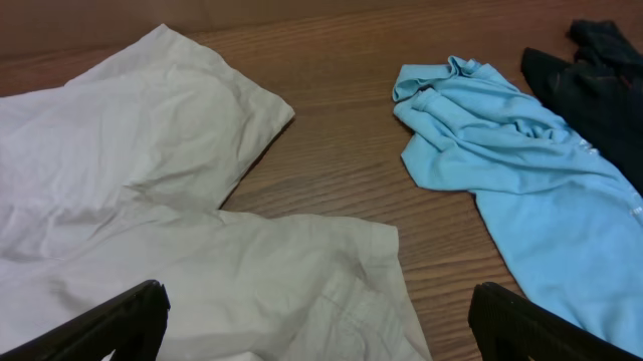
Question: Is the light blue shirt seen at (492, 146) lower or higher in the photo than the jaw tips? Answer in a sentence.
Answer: In the photo, the light blue shirt seen at (492, 146) appears higher than the jaw tips.

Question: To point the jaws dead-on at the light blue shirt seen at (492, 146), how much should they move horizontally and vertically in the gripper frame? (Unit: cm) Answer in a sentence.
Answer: Move the gripper 19.1 cm right and 4.5 cm down.

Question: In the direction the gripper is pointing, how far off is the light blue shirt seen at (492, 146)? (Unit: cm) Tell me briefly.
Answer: Close to 27.1 cm.

